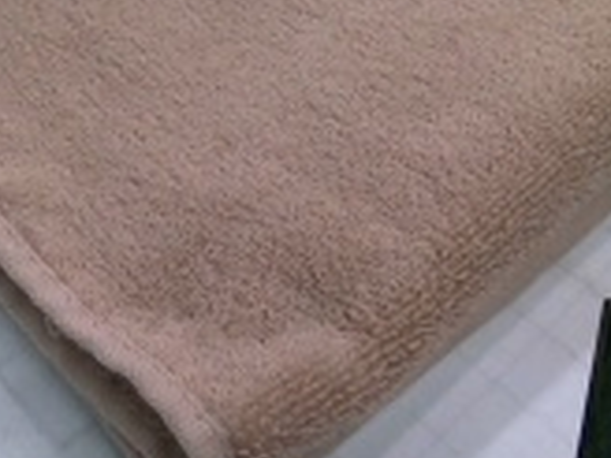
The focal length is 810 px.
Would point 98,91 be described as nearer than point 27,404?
No

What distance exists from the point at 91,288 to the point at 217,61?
0.072 meters

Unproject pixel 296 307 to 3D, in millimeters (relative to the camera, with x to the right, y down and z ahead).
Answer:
(-2, 15, 153)

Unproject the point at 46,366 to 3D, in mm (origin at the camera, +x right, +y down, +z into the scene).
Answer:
(-54, 28, 160)

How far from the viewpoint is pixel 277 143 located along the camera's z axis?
178 mm

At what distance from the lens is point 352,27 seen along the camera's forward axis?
20.9cm

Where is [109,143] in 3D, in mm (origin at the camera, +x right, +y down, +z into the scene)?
(-42, -18, 171)

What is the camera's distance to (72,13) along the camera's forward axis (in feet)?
0.644

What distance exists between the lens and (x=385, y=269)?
16.0cm

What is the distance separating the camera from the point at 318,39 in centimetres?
20.4

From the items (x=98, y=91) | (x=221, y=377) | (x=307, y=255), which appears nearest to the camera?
(x=221, y=377)

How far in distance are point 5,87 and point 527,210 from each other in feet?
0.382

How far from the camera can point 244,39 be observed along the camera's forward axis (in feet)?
0.660

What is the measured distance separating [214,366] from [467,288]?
0.185 feet

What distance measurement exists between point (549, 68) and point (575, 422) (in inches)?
3.24

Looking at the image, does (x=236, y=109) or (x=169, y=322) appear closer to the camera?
(x=169, y=322)

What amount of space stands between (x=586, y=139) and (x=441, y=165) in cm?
3.8

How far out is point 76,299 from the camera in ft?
0.473

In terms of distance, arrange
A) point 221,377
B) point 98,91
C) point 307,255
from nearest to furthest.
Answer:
1. point 221,377
2. point 307,255
3. point 98,91

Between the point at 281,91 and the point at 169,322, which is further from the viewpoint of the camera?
the point at 281,91

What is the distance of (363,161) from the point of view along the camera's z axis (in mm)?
177

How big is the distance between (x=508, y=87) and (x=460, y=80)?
0.011 meters

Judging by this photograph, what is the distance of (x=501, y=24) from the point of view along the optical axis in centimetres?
21.6
